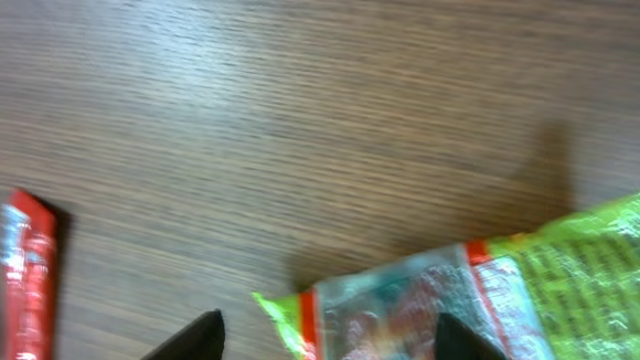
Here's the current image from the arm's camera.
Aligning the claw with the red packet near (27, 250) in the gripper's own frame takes 16.6 cm left and 3.6 cm down.
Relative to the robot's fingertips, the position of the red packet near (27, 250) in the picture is higher.
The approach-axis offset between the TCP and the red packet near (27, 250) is 9.2 cm.
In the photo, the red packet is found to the left of the gripper.
